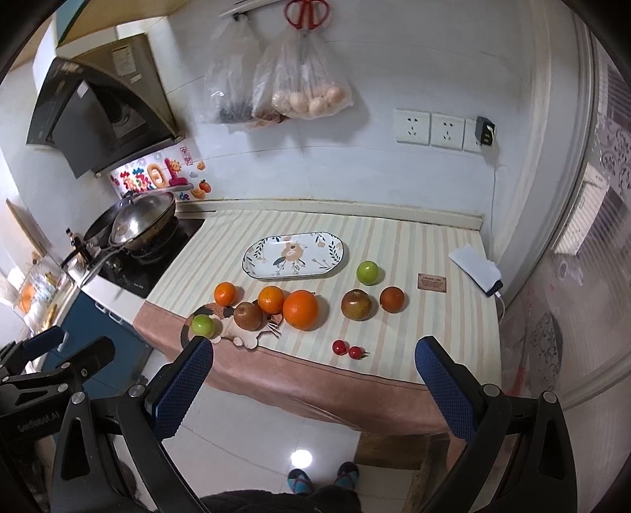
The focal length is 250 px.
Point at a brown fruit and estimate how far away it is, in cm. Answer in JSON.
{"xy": [355, 302], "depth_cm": 48.3}
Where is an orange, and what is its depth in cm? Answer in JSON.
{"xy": [301, 303], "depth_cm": 48.8}
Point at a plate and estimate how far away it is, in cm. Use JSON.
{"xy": [316, 253], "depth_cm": 65.5}
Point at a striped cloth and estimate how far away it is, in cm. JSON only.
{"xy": [461, 317], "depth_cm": 46.4}
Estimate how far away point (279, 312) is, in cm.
55.6
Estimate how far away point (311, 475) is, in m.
0.83
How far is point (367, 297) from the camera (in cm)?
49.2
